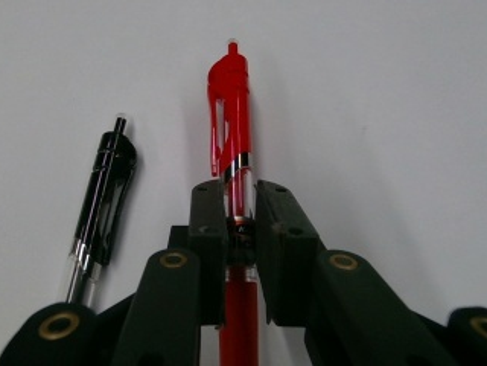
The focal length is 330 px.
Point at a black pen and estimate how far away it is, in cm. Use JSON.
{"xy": [114, 165], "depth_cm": 12.6}
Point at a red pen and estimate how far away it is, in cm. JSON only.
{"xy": [229, 92], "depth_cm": 10.6}
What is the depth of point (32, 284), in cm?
11.8
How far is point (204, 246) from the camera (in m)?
0.07
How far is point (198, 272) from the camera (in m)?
0.07
